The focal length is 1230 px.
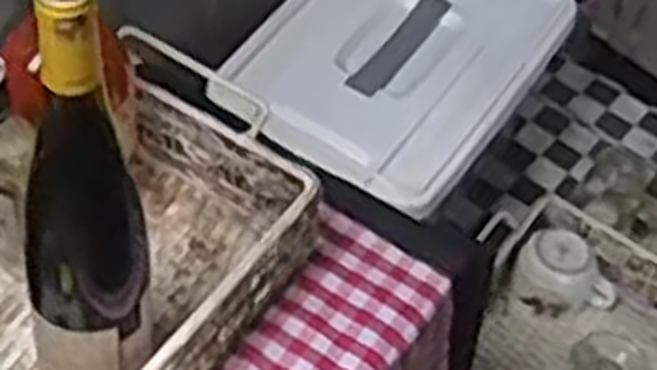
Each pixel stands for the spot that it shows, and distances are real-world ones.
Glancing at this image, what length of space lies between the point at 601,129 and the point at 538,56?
31.0 centimetres

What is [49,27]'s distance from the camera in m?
0.571

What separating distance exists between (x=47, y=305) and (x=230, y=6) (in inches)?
25.06

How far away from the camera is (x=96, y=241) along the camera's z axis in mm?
704

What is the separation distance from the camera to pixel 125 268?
2.357 feet

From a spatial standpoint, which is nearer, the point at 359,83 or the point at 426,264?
the point at 426,264

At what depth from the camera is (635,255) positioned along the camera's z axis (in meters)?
1.326

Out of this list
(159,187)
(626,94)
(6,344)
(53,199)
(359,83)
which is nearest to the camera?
(53,199)

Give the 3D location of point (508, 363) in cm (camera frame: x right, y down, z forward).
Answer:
(18.5, 18.4, 129.0)

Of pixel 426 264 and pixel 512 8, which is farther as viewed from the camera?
pixel 512 8

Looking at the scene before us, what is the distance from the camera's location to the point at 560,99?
64.01 inches

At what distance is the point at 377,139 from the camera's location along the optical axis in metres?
1.169

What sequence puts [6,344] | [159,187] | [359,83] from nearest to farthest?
[6,344], [159,187], [359,83]

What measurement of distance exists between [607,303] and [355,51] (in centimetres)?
38.3

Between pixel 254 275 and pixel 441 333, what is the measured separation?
0.527 feet

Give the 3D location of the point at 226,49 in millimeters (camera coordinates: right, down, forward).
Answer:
(-110, -147, 1329)

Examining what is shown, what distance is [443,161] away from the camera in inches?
45.64

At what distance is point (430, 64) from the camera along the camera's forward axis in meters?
1.271

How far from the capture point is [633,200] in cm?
141.4

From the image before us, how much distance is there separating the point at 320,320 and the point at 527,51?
0.531 m

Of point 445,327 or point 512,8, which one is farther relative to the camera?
point 512,8

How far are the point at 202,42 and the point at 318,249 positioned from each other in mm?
455

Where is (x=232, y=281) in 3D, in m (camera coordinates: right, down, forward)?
(-0.063, 0.063, 0.804)
